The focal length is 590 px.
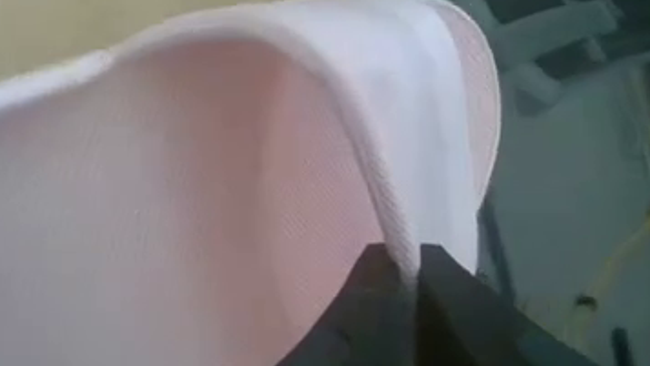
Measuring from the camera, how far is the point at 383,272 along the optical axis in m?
0.090

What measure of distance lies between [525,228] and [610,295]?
2.171 feet

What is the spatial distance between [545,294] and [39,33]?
2119 millimetres

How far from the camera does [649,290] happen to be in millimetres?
2585

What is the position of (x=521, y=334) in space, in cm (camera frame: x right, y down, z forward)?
(2.4, 1.8, 7.1)

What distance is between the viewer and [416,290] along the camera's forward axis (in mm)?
87

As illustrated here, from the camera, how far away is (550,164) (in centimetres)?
211.0

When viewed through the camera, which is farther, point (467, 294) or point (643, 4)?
point (643, 4)

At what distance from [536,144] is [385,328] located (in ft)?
6.977

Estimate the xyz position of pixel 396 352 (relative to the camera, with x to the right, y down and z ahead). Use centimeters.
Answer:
(0.8, 1.9, 6.7)

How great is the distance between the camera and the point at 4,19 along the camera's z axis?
16.4 centimetres

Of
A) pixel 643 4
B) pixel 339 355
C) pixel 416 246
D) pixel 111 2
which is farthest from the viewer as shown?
pixel 643 4

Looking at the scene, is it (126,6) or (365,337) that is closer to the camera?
(365,337)

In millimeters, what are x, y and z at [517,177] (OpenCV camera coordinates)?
(647, -19, 1983)

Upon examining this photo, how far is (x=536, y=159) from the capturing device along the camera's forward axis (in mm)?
2059

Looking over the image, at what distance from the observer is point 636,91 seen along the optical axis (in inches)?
101.39

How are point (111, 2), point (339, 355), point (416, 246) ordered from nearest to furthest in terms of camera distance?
1. point (339, 355)
2. point (416, 246)
3. point (111, 2)

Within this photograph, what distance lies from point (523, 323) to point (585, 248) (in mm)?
2390

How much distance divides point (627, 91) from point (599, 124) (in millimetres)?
296

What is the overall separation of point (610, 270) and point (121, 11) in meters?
2.526

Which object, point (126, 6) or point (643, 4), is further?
point (643, 4)

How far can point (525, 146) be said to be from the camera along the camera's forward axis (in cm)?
201.3

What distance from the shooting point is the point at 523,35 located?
3.948ft
